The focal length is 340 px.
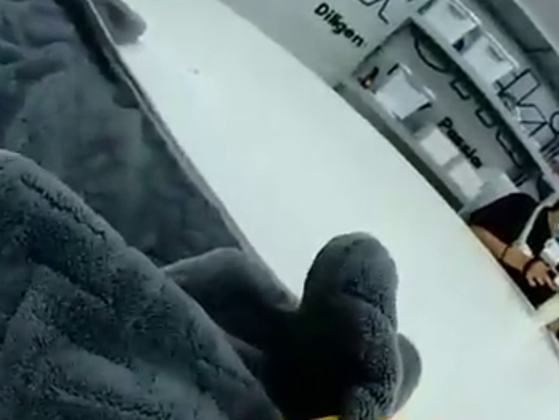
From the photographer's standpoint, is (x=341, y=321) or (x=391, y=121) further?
(x=391, y=121)

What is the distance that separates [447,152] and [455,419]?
2.02m

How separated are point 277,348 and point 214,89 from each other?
1.035ft

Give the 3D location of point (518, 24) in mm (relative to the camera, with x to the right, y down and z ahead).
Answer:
(1435, -1320, 1586)

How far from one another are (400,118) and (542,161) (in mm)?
942

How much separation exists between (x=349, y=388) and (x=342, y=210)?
268 millimetres

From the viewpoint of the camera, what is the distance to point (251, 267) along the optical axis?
0.17 metres

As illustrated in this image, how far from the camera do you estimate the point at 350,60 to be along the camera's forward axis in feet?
7.78

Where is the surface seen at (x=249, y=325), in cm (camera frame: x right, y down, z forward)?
(-1.5, 5.4, 15.6)

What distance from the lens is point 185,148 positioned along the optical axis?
0.26m

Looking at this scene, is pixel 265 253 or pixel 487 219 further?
pixel 487 219

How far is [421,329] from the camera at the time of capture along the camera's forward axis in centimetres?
29.2

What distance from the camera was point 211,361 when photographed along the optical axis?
4.68 inches

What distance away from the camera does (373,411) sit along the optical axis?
0.310 feet

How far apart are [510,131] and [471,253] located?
211.2 cm

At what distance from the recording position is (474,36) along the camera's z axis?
5.148 ft

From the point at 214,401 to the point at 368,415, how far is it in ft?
0.19

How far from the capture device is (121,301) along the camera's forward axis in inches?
4.53

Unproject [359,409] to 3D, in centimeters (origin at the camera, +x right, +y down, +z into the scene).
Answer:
(2.4, 6.5, 9.5)

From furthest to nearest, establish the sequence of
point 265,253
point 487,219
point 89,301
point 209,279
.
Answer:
point 487,219, point 265,253, point 209,279, point 89,301

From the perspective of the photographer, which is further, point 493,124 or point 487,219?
point 493,124

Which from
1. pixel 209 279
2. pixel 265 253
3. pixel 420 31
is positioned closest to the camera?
pixel 209 279

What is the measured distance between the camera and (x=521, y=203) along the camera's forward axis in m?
1.05
